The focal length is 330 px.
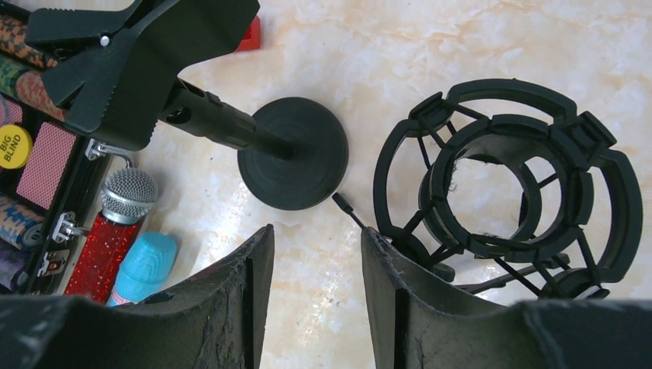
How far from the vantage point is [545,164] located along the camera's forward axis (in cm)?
28.2

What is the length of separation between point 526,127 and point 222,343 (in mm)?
124

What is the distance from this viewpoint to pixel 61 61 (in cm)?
11.6

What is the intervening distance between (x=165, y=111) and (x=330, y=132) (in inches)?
7.24

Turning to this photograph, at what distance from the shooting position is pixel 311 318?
1.047ft

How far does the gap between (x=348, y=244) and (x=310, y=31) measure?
0.215m

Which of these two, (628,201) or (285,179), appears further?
(285,179)

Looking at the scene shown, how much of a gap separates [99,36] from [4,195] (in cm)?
39.5

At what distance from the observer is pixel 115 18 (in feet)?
0.358

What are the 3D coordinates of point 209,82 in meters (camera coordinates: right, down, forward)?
(-0.125, -0.111, 0.354)

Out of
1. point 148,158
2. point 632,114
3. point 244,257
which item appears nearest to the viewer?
point 244,257

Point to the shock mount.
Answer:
(507,181)

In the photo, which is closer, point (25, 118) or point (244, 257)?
point (244, 257)

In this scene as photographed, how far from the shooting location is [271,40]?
34.1 cm

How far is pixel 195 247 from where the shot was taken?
349 millimetres

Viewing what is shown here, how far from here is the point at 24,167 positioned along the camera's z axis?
37.7cm

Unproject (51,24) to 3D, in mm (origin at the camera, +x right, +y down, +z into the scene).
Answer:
(-94, -56, 112)

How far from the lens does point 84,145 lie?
0.338 metres
